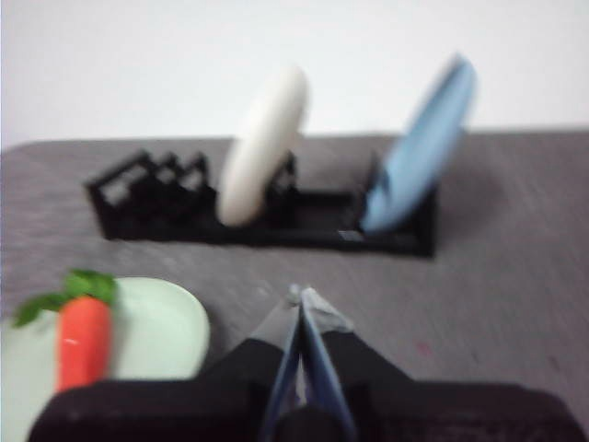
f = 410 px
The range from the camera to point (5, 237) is five hundred sixty-eight millimetres.
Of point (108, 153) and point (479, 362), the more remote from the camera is point (108, 153).
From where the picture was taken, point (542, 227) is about four hundred forty-seven millimetres away.
